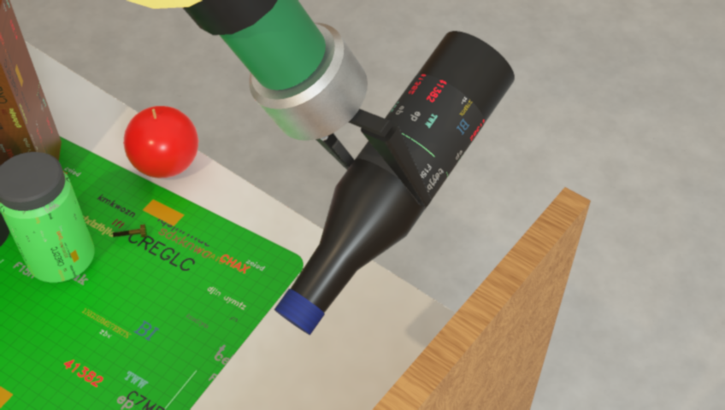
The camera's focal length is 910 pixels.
Input: Tell me the depth offset from the bolt at <132, 232> to the spot at <289, 166>. No need to be exact.
Output: Roughly 899 millimeters farther from the camera.
Input: How far back is the jar at <44, 217> relative to the bottle at <378, 192>, as seen by the camera? No need to be exact.
Output: 143 millimeters, approximately.
Input: checking depth order, the spot at <715, 319> or the spot at <13, 115> nearer the camera?
Output: Going with the spot at <13, 115>.
